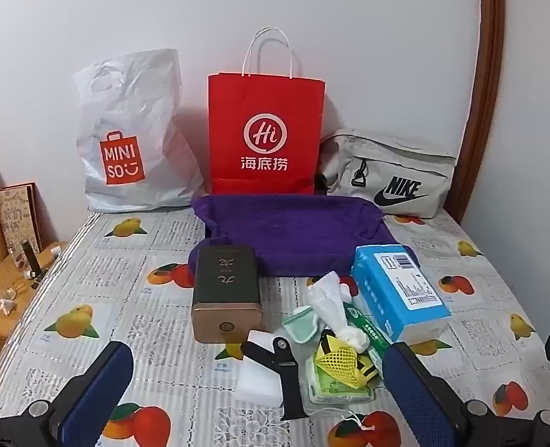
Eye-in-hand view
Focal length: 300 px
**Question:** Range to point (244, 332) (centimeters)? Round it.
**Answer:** 33 cm

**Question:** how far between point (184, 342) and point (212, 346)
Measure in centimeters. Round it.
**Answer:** 4 cm

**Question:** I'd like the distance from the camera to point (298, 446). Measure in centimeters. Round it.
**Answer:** 23 cm

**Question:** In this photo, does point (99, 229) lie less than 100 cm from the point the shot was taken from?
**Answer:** Yep

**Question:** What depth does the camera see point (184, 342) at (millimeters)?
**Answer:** 332 mm

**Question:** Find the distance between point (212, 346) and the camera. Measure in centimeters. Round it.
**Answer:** 33 cm

